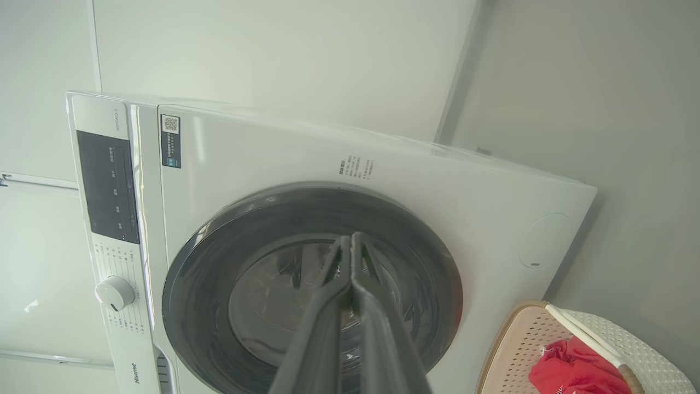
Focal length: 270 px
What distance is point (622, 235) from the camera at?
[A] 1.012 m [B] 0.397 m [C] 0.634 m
[B]

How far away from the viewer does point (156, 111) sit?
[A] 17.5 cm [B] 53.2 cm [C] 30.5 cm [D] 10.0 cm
[C]

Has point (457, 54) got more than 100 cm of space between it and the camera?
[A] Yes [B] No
[B]

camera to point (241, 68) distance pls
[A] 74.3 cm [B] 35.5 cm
[A]

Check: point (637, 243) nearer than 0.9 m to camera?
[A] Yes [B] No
[A]

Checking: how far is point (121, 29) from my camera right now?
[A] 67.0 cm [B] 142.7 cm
[A]

